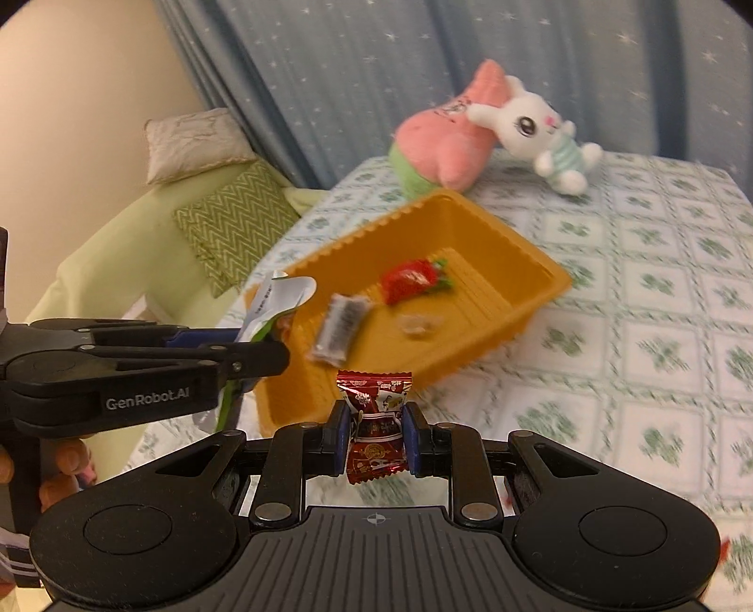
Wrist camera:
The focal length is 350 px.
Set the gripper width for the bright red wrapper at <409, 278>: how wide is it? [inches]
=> 1.5in
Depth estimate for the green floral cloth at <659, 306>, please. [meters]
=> 0.262m
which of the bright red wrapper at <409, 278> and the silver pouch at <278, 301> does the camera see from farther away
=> the bright red wrapper
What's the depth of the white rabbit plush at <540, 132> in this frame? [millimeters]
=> 377mm
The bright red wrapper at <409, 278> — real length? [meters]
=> 0.071m
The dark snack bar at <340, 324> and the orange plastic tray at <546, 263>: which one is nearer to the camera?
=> the orange plastic tray
